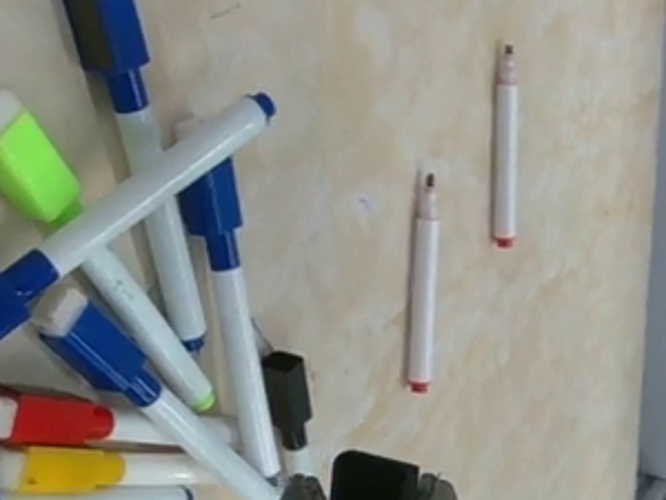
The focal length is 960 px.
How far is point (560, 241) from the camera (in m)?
0.498
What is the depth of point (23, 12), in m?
0.214
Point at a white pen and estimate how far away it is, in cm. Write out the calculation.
Pixel: (420, 336)
Edges: (419, 392), (427, 174)
Span in pixels = √((427 − 419)² + (392 − 174)²) = 218 px
Physical span ≈ 8.7 cm
Depth = focal length × physical span ÷ span in pixels = 960 × 8.7 ÷ 218 = 38.3 cm
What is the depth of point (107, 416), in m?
0.250
